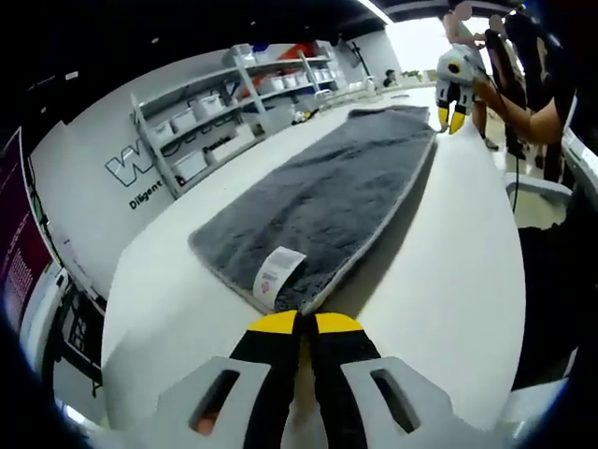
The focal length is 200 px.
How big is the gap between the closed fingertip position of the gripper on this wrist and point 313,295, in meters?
0.01

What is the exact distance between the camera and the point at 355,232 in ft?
0.52

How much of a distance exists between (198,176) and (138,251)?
178.6 cm

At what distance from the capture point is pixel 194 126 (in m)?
1.84

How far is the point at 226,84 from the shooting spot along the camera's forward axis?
249.4cm

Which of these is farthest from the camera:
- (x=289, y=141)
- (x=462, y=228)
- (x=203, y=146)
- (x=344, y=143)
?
(x=203, y=146)

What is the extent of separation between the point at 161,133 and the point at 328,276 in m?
2.44

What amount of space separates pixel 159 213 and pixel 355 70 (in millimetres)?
5772

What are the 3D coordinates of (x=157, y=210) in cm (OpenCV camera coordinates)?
(-191.2, -16.7, 209.8)

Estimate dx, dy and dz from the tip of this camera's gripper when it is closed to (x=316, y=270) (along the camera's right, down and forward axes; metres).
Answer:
(0.012, -0.016, 0.019)

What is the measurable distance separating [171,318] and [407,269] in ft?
0.79

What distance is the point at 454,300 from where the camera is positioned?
0.287 feet

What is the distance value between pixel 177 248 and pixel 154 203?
2.44 metres

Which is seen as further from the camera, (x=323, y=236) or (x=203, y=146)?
(x=203, y=146)

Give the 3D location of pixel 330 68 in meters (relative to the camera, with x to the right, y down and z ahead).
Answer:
(0.688, -3.879, 3.831)

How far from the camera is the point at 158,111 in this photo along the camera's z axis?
72.22 inches

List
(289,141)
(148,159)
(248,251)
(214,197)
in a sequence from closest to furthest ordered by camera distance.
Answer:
1. (248,251)
2. (214,197)
3. (289,141)
4. (148,159)

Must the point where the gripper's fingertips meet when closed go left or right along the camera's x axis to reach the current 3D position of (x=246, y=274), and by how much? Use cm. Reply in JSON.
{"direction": "left", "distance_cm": 5.0}

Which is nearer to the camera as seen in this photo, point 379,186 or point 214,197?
point 379,186

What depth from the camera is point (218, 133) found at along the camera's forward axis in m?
2.60

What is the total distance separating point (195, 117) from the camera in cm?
195.1

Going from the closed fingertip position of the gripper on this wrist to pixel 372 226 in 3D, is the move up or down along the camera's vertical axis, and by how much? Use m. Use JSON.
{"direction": "up", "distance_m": 0.048}

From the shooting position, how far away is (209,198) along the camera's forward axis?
0.53 meters

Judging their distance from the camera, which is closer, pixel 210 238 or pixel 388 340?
pixel 388 340

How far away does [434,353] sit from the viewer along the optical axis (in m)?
0.07

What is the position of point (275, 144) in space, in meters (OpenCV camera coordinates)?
(-0.128, -0.364, 0.859)

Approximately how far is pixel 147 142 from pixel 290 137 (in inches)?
86.59
